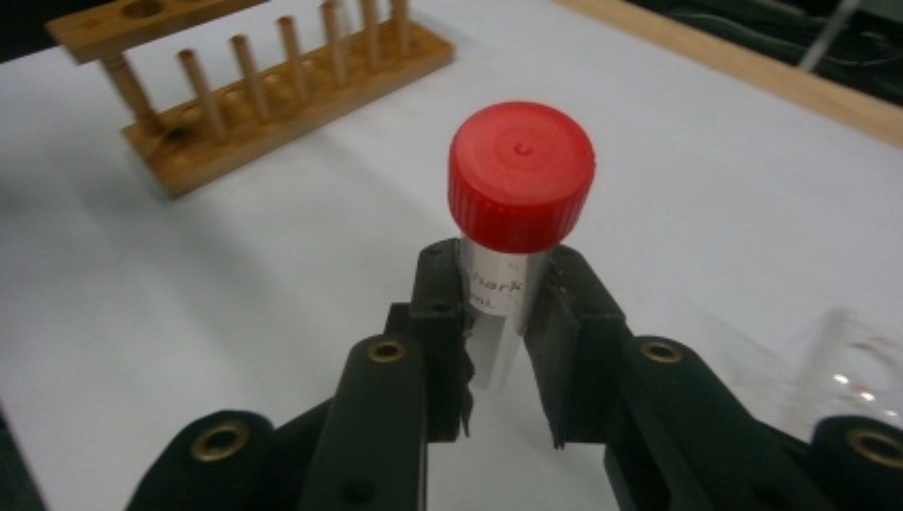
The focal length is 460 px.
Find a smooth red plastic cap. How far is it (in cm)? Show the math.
Location: (522, 160)
Endpoints: (521, 103), (521, 252)
Apparent span = 252 − 103 = 149 px
Physical span ≈ 2.1 cm
Depth = focal length × physical span ÷ apparent span = 460 × 2.1 ÷ 149 = 6.5 cm
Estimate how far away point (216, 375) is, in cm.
21.6
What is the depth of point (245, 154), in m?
0.298
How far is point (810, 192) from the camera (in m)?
0.300
